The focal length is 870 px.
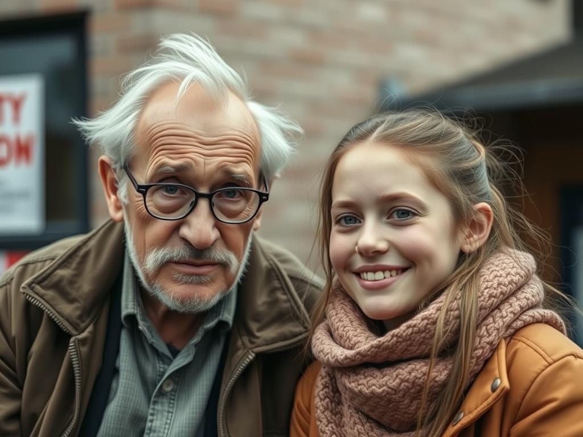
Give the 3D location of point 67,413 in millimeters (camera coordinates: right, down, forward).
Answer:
(-632, 550, 2455)

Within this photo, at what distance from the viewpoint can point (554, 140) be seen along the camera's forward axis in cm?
698

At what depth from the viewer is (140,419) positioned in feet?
8.11

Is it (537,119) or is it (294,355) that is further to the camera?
(537,119)

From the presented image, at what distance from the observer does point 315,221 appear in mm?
5699

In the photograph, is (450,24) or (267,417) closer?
(267,417)

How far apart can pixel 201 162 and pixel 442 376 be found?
2.97ft

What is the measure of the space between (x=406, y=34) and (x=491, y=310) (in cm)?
475

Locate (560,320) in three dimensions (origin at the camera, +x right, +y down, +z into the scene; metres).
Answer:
(0.66, 0.25, 2.12)

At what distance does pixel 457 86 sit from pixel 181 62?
3.80m

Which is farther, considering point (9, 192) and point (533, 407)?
point (9, 192)

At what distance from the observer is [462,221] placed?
2232 millimetres

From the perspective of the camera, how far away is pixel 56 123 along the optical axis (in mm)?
5465

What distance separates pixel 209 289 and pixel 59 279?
0.47m

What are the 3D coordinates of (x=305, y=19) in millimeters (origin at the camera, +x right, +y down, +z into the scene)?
(91, -1305, 5703)

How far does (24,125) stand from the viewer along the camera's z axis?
553cm

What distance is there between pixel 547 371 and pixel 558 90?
141 inches

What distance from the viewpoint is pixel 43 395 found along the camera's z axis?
2488mm

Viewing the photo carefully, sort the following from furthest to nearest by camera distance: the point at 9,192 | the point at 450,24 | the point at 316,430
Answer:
the point at 450,24, the point at 9,192, the point at 316,430

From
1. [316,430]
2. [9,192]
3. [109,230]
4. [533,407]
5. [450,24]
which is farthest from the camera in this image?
[450,24]

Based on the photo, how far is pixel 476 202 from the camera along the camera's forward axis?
7.49 ft

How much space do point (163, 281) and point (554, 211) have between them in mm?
5084

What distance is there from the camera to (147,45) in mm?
4918
